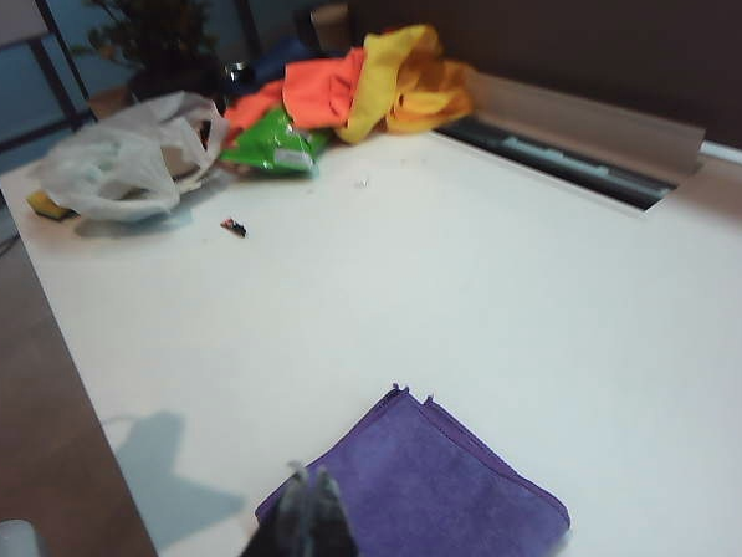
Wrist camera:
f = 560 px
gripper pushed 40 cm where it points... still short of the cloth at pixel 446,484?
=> No
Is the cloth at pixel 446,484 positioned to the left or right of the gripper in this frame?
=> right
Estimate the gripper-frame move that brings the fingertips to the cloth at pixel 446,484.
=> Right 6.0 cm, down 25.6 cm, forward 19.0 cm
